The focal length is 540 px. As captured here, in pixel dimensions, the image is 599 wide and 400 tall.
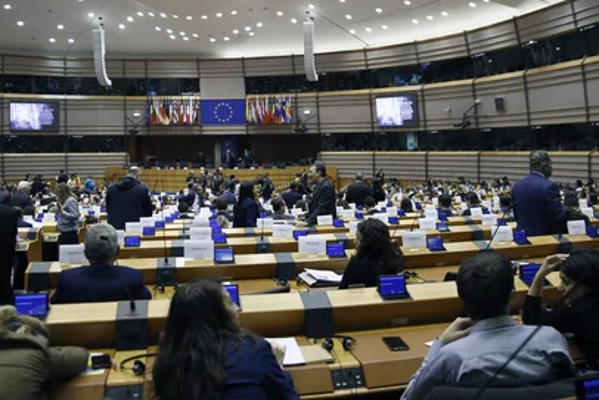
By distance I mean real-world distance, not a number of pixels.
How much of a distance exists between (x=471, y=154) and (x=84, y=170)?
59.4 feet

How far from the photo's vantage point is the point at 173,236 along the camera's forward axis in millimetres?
7607

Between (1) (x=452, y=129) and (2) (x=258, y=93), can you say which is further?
(2) (x=258, y=93)

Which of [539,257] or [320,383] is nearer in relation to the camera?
[320,383]

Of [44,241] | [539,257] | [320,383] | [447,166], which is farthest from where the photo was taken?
[447,166]

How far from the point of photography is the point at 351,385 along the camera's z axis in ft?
8.95

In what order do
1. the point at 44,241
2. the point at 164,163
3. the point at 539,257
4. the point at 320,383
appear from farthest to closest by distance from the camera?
1. the point at 164,163
2. the point at 44,241
3. the point at 539,257
4. the point at 320,383

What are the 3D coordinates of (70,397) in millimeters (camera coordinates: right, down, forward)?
(-1030, 889, 2559)

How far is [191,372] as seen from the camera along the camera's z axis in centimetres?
198

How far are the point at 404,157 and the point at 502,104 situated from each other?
5247 mm

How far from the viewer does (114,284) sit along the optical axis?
11.9 ft

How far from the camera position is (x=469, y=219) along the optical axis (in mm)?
7840

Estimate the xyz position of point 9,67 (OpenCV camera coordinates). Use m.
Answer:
(-13.44, -6.20, 25.94)

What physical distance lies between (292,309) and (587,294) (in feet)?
5.21

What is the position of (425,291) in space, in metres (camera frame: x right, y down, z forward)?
(0.83, 0.60, 3.56)

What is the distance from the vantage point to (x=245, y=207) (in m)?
8.49

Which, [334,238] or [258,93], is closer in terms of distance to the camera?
[334,238]

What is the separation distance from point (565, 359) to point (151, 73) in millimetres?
27691

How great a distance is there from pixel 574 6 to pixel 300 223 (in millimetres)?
13863

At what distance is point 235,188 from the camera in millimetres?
15148

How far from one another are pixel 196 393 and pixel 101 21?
23.7 meters

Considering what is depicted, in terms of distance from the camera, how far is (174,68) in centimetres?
2757

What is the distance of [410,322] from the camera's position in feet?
11.4
